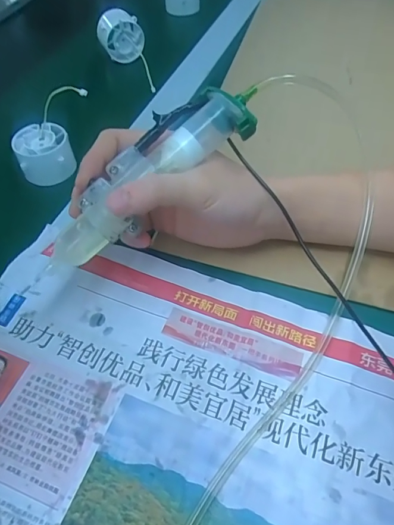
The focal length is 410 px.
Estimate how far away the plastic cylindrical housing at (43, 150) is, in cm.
39.9
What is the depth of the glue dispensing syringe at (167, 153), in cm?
27.6
